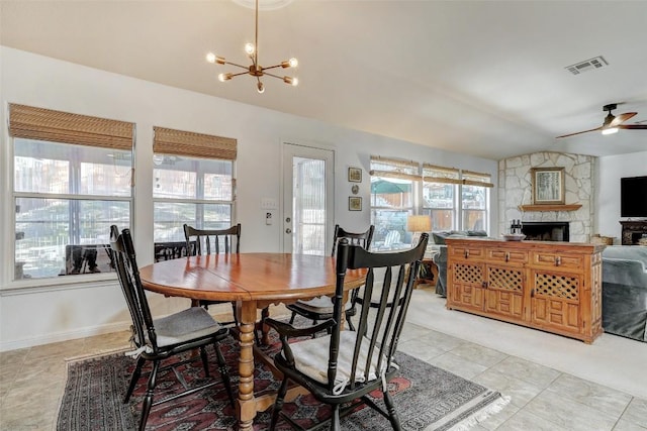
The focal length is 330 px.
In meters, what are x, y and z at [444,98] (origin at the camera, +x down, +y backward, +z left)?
(-1.51, -4.23, -1.55)

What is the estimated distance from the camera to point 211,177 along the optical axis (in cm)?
368

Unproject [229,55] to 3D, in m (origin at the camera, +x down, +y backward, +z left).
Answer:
(-1.49, -3.04, 0.87)

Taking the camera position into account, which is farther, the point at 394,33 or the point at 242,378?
the point at 394,33

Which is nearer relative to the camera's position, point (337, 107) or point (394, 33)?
point (394, 33)

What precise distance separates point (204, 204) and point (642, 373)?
3.95 meters

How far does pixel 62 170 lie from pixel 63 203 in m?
0.30

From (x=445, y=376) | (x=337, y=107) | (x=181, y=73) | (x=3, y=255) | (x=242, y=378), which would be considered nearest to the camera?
(x=242, y=378)

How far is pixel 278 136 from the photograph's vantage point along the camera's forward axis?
13.4 ft

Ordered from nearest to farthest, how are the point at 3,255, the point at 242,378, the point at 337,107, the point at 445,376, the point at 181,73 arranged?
the point at 242,378
the point at 445,376
the point at 3,255
the point at 181,73
the point at 337,107

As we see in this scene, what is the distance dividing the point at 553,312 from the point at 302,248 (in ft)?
9.13

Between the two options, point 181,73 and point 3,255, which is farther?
point 181,73

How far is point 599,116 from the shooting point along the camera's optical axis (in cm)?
478

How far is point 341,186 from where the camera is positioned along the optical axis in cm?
473

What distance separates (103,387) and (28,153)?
6.82ft

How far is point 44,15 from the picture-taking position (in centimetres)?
240

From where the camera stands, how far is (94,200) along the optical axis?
9.95 ft

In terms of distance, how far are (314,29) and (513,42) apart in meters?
1.79

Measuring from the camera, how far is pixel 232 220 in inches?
148

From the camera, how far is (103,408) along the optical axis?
5.88ft

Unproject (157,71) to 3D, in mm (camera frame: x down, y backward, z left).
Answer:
(-1360, -3096, 1565)

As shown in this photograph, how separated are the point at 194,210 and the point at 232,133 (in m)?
0.96

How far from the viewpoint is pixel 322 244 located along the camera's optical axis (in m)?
4.57
